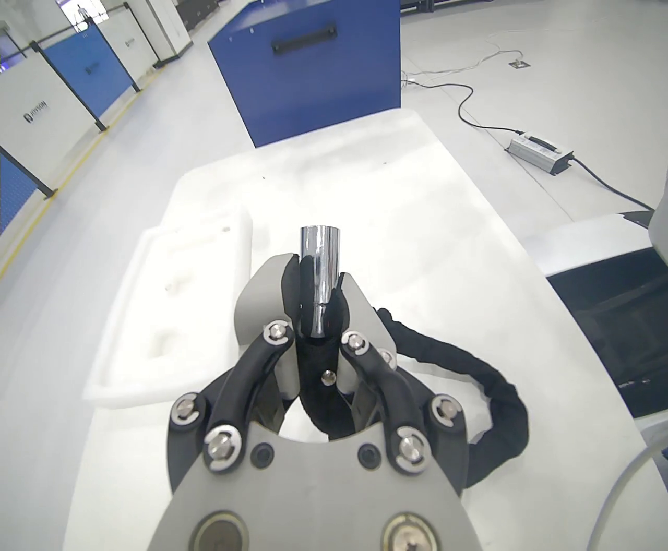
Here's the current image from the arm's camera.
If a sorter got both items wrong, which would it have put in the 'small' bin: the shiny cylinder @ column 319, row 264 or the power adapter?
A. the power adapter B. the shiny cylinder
A
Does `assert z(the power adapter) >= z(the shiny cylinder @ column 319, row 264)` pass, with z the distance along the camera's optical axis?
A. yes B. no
A
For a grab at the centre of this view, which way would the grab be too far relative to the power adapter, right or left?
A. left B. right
A
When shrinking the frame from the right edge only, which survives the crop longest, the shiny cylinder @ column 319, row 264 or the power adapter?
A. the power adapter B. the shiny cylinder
B
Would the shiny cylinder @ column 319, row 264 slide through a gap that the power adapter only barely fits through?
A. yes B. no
A
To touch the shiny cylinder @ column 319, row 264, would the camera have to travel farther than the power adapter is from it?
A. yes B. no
B
